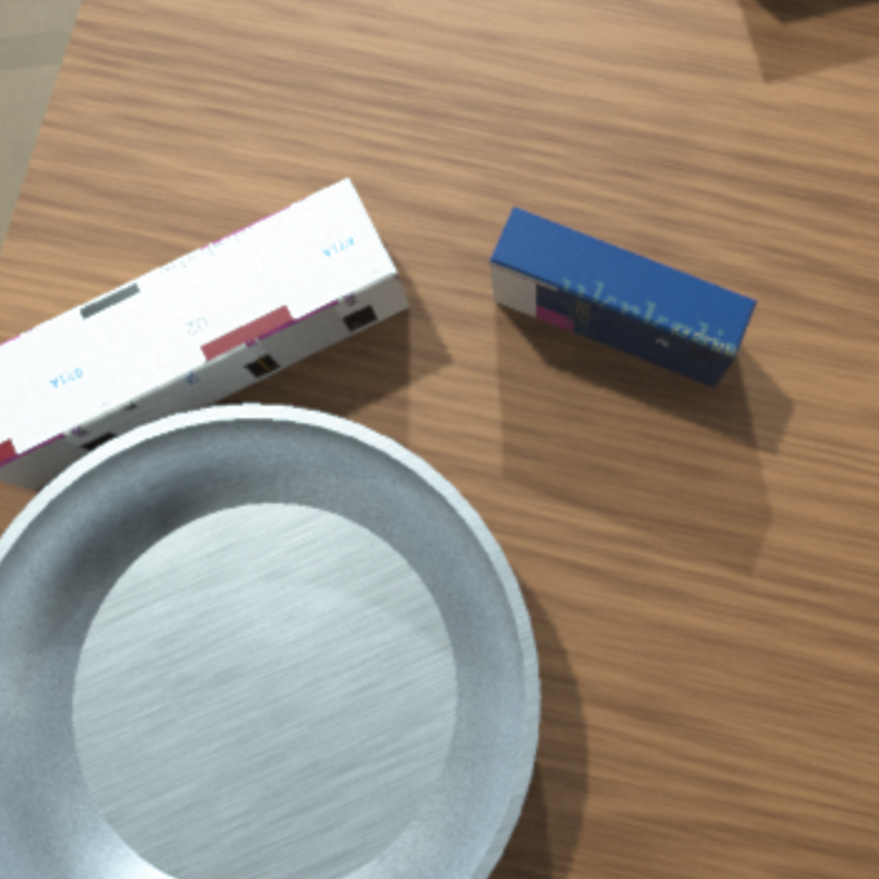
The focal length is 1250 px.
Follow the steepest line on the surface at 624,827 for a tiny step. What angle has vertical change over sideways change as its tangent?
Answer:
roughly 0°
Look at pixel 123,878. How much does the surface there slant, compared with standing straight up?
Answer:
roughly 53°
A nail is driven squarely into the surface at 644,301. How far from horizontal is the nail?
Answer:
roughly 89°
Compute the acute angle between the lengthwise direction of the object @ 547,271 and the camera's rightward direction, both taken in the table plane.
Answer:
roughly 23°
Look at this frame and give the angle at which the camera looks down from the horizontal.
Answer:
roughly 80°
